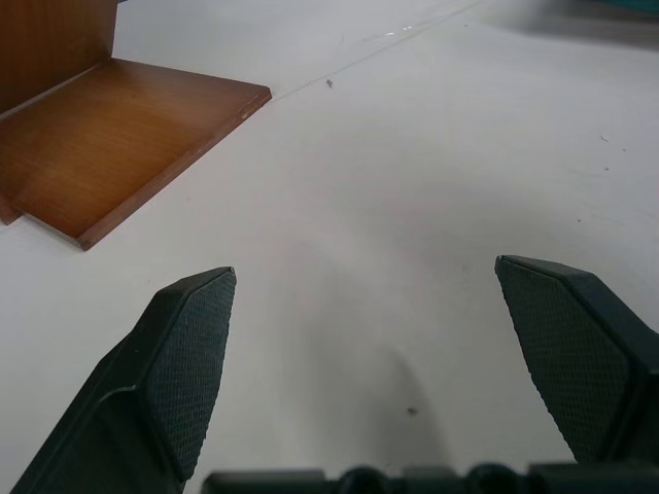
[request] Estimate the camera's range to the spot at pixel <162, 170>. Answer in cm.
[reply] About 24.4 cm from the camera.
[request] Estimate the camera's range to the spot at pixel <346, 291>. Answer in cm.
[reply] About 17.0 cm from the camera.
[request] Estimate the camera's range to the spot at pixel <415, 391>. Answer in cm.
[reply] About 13.9 cm from the camera.
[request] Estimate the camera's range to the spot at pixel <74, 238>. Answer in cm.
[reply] About 21.4 cm from the camera.
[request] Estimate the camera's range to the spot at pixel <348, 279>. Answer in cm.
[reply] About 17.4 cm from the camera.
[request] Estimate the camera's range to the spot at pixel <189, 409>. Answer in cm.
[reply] About 7.3 cm from the camera.
